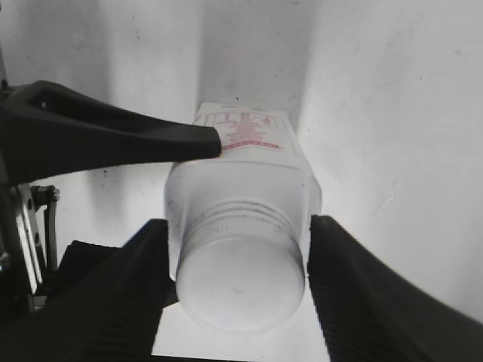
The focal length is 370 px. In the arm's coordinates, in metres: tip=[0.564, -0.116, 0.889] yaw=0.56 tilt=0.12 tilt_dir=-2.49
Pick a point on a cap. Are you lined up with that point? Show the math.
Cap: pixel (240, 283)
Going straight down, the gripper lands at: (239, 245)
Error right in the picture ≈ 0.002 m
Error up in the picture ≈ -0.001 m
Picture right, in the arm's axes = (cos(yaw), sin(yaw)) = (cos(0.56), sin(0.56)) = (0.847, 0.531)
Picture up, in the arm's axes = (-sin(yaw), cos(yaw)) = (-0.531, 0.847)
Move = error right * picture right + error up * picture up = 0.002 * (0.847, 0.531) + (-0.001) * (-0.531, 0.847) = (0.002, 0.000) m
New position = tip + move = (0.564, -0.116) + (0.002, 0.000) = (0.566, -0.116) m
Length of the move = sqrt(0.002^2 + 0.000^2) = 0.002 m
Lined up (within 0.02 m)? 0.002 < 0.02, so yes
